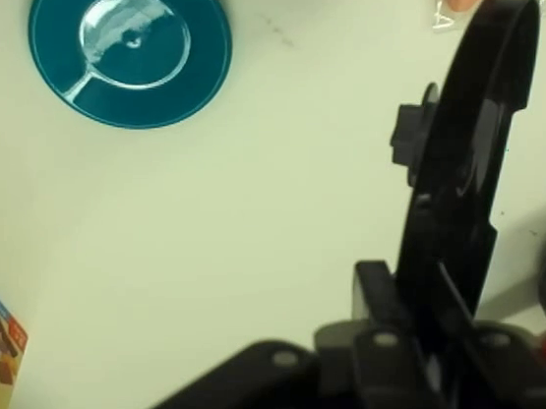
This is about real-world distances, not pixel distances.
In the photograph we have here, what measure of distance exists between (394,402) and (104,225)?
356 millimetres

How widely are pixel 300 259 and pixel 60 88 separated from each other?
0.182m

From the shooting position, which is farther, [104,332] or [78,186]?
[104,332]

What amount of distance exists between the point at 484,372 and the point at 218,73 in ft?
0.894

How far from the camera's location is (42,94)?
38.2 centimetres

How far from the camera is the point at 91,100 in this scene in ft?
1.225

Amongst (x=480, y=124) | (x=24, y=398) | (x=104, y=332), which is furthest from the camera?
(x=24, y=398)

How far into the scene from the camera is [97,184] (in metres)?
0.417

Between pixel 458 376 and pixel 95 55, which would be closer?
pixel 458 376

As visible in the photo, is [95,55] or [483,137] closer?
[483,137]

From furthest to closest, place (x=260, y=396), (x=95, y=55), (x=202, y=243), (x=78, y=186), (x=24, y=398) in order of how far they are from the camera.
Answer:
(x=24, y=398)
(x=202, y=243)
(x=78, y=186)
(x=95, y=55)
(x=260, y=396)

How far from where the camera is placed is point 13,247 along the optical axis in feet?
1.455

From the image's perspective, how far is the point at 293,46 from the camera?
37.0 centimetres

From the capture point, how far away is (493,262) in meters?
0.472

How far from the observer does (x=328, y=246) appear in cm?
45.5

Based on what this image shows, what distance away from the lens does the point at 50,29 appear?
35.1 cm

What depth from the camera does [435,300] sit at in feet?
0.482

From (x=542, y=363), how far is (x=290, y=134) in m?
0.291

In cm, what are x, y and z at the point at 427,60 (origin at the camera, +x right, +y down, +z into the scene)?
(8.0, -7.5, 37.8)

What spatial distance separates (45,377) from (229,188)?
218 mm

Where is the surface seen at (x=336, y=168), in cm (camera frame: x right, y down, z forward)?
(3.7, -2.1, 41.8)

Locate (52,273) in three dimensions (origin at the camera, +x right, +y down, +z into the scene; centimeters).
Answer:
(-14.1, 4.4, 45.9)

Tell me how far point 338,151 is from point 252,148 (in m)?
0.049
